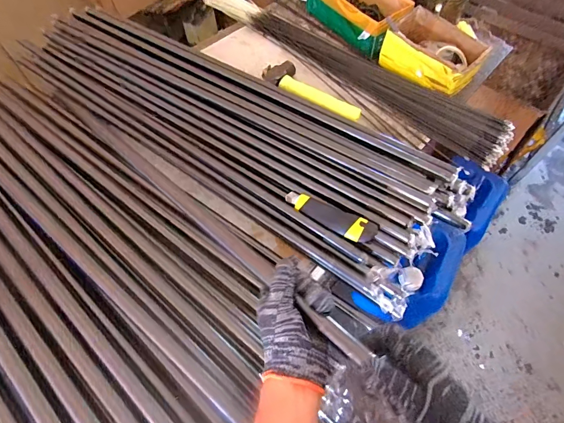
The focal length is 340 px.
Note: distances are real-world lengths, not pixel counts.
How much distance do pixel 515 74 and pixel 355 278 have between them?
1889 millimetres

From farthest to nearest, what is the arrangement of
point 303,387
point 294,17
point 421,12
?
point 294,17, point 421,12, point 303,387

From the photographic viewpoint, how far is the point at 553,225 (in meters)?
1.497

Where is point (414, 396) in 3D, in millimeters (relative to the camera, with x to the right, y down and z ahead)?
(118, 164, 294)

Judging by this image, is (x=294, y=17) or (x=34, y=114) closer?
(x=34, y=114)

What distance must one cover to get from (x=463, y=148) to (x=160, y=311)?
642 millimetres

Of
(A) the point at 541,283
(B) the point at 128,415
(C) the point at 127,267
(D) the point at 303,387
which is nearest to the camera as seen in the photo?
(D) the point at 303,387

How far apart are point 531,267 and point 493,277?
0.199 meters

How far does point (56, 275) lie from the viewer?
50.5 cm

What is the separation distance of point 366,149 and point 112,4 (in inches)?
59.30

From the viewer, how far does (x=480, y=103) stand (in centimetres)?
107.6

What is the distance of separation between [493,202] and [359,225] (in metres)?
0.855

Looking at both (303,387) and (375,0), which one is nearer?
(303,387)

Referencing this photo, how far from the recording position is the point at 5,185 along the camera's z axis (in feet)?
1.880

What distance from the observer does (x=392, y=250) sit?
53.0 centimetres

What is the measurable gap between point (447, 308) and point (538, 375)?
383 millimetres

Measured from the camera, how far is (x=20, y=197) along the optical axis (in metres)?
0.563

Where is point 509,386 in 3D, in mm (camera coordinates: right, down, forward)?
(825, 635, 1181)

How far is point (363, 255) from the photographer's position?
0.521 m

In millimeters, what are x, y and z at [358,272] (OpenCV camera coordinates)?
(118, 94, 513)

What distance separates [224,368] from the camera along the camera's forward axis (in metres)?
0.446

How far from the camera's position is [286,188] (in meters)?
0.589
